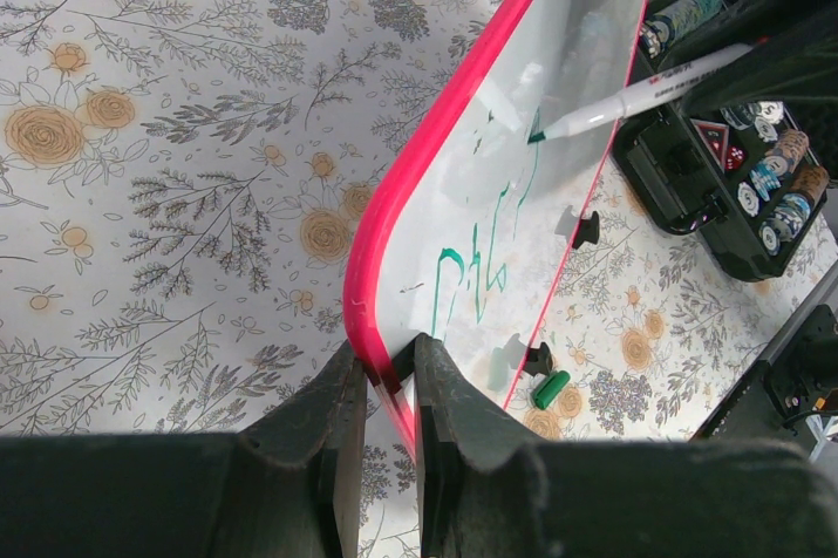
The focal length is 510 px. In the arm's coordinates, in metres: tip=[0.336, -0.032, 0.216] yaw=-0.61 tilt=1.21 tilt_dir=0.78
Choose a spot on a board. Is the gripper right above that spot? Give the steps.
Board: at (475, 211)
Going straight down, the gripper lands at: (263, 397)
Gap right in the image ≈ 0.020 m
Gap up in the image ≈ 0.042 m
Image right, in the arm's axes = (cos(yaw), sin(yaw)) = (cos(-0.61), sin(-0.61)) = (0.820, -0.573)
Image up, in the arm's axes = (-sin(yaw), cos(yaw)) = (0.573, 0.820)
Move = gap right × image right + gap up × image up = 0.020 × (0.820, -0.573) + 0.042 × (0.573, 0.820) = (0.040, 0.023) m
Goal = tip + move = (0.336, -0.032) + (0.040, 0.023) = (0.376, -0.009) m
Distance to move = √(0.040² + 0.023²) = 0.046 m
Lined up (within 0.02 m)? 0.046 ≥ 0.02, so no
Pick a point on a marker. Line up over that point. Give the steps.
Marker: at (665, 87)
Going straight down, the gripper lands at: (263, 397)
Gap right in the image ≈ 0.086 m
Gap up in the image ≈ 0.094 m
Image right, in the arm's axes = (cos(yaw), sin(yaw)) = (cos(-0.61), sin(-0.61)) = (0.820, -0.573)
Image up, in the arm's axes = (-sin(yaw), cos(yaw)) = (0.573, 0.820)
Move = gap right × image right + gap up × image up = 0.086 × (0.820, -0.573) + 0.094 × (0.573, 0.820) = (0.124, 0.028) m
Goal = tip + move = (0.336, -0.032) + (0.124, 0.028) = (0.460, -0.004) m
Distance to move = √(0.124² + 0.028²) = 0.127 m
Lined up before moving (within 0.02 m)? 0.127 ≥ 0.02, so no
